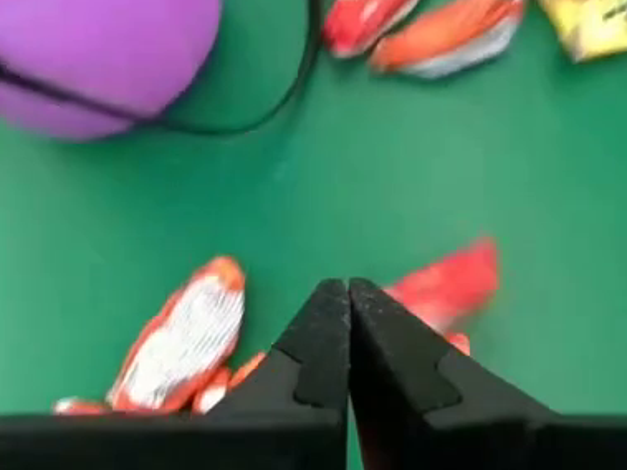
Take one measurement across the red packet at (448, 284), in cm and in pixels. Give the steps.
Actual size ~ 2.5 cm
Edges: (437, 262), (464, 315)
Size in pixels = sqrt((464 - 437)**2 + (315 - 262)**2) = 59 px
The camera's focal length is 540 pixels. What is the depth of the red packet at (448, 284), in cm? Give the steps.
Depth = focal length * actual size / size in pixels = 540 * 2.5 / 59 = 22.9 cm
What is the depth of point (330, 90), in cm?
28.8
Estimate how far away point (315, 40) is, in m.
0.296
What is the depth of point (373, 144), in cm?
27.5
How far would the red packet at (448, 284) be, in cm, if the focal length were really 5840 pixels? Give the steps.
Depth = focal length * actual size / size in pixels = 5840 * 2.5 / 59 = 247.5 cm
